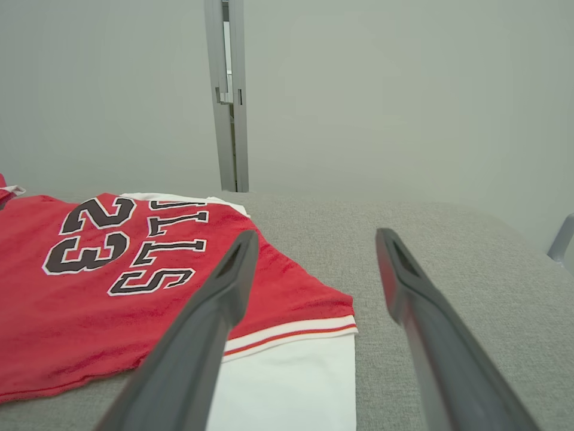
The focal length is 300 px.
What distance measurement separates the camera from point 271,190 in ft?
2.74

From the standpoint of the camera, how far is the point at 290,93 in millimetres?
708

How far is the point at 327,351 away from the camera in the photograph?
232 mm

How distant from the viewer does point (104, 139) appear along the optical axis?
31.00 inches

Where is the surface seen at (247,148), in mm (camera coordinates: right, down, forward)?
(-102, -176, 780)

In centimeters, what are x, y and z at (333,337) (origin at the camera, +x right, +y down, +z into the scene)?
(3.9, 10.1, 24.2)

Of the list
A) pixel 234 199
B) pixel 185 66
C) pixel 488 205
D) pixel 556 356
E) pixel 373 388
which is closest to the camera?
pixel 373 388

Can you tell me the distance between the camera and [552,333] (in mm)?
261

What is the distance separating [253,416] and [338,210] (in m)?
0.32

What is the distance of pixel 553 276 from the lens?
0.34 m

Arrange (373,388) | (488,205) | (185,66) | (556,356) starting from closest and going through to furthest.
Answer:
(373,388), (556,356), (185,66), (488,205)

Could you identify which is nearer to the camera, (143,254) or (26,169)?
(143,254)

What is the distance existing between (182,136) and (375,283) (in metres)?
0.65

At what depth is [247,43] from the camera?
0.67 meters

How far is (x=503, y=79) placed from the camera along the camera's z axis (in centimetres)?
66.0

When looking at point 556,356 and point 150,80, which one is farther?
point 150,80

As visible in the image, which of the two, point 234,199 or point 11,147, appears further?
point 11,147

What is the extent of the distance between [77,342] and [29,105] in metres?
0.81

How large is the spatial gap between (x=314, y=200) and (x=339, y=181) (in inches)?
13.80

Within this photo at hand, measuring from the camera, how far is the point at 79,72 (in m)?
0.71

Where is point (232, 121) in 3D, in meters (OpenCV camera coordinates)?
(-0.137, -0.240, 0.760)

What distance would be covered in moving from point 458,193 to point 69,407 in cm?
89.3

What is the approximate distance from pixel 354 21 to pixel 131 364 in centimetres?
72.3
